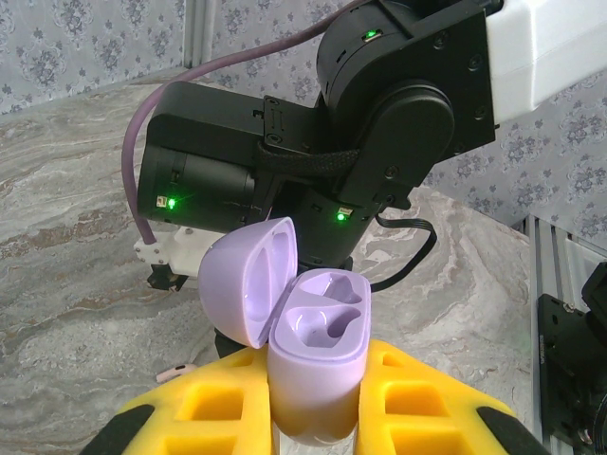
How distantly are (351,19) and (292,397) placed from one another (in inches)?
6.60

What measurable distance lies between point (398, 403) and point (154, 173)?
0.145m

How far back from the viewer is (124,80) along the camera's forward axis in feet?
2.183

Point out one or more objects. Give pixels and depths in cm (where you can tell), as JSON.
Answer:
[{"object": "lilac charging case", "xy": [321, 322], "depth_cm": 8.4}, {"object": "lid", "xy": [248, 284]}]

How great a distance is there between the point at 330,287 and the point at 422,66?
0.309 feet

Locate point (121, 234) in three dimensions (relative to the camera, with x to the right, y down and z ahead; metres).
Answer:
(-0.197, 0.007, 0.392)

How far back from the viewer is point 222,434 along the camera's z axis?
0.182 feet

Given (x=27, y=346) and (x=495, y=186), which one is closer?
(x=27, y=346)

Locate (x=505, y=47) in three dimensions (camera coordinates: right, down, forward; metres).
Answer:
(0.075, -0.069, 0.140)

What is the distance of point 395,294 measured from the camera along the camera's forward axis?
43.3 cm

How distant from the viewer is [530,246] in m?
0.586

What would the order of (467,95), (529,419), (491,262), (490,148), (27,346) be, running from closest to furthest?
(467,95) → (27,346) → (529,419) → (491,262) → (490,148)

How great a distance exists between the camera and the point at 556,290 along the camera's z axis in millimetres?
521

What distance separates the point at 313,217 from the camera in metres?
0.197

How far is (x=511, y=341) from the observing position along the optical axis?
42.6cm

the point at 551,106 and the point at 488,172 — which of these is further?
the point at 488,172

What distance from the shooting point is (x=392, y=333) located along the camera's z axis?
39.1 centimetres

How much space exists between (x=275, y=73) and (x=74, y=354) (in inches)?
24.51
